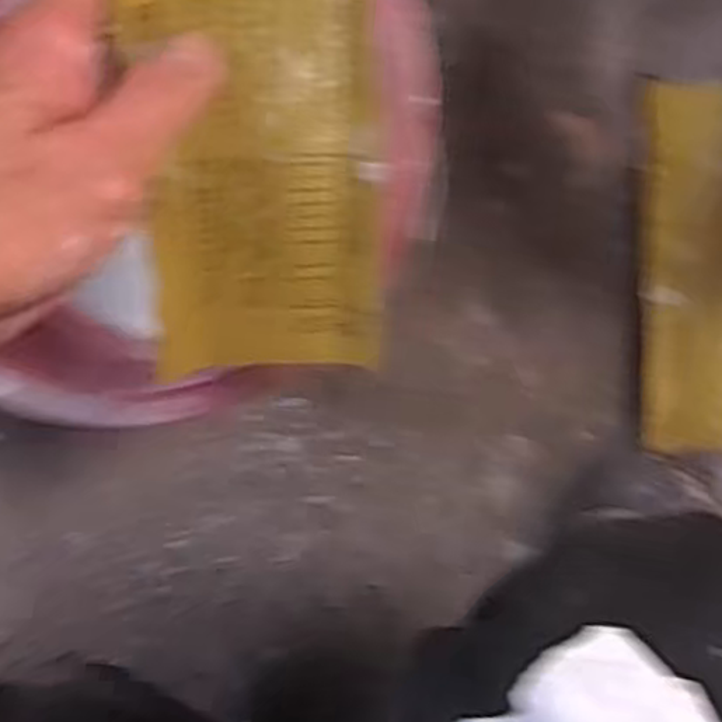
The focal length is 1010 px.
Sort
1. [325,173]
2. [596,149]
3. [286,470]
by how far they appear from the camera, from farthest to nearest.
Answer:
[286,470]
[596,149]
[325,173]

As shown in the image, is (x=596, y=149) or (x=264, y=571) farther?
(x=264, y=571)

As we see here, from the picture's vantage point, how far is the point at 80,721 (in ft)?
1.432

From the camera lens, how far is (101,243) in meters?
0.302

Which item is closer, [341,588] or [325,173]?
[325,173]

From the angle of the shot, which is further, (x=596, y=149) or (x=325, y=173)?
(x=596, y=149)

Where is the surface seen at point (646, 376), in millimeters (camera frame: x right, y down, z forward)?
(184, 10, 629)

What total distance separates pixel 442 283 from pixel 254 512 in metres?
0.202

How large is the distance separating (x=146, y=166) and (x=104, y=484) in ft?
1.466

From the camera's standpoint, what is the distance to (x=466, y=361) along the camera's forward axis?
656 millimetres

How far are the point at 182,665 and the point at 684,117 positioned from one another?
1.668ft

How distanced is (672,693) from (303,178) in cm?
20.9

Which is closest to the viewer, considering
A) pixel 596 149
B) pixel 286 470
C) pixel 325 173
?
pixel 325 173

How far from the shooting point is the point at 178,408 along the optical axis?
491 millimetres

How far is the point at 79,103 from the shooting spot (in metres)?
0.303

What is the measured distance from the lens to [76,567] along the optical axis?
28.61 inches

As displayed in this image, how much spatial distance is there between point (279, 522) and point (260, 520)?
14mm

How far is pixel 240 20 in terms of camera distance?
1.083 feet

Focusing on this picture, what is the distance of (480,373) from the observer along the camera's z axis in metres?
0.655

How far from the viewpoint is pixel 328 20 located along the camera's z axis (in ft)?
1.098

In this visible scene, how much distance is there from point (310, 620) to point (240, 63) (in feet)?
1.456

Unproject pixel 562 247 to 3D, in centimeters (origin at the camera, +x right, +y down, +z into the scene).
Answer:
(12.9, -7.2, 63.3)

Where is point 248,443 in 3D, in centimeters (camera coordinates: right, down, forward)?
(-7.3, 5.7, 69.1)
